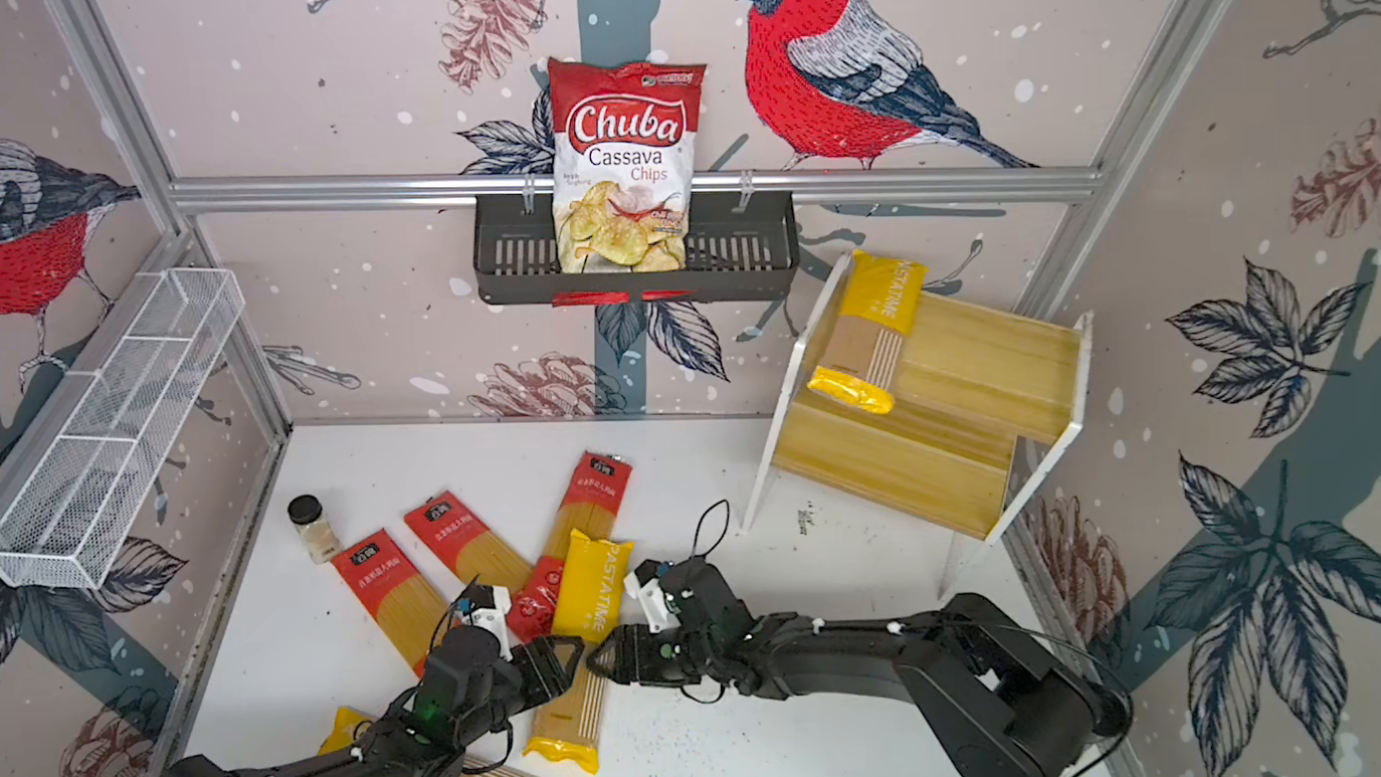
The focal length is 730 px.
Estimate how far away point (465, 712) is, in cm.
68.6
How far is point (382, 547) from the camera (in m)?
1.05
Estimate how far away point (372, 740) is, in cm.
66.0
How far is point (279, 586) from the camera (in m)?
1.03
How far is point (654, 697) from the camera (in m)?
0.92
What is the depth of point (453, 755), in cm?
67.1
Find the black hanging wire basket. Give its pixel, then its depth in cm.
(742, 246), 96.2 cm
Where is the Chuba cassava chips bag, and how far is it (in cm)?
(621, 184), 87.8 cm
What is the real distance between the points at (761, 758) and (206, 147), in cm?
102.5
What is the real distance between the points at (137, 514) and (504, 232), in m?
0.55
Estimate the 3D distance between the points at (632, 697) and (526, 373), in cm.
56.3
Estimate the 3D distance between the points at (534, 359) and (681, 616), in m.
0.58
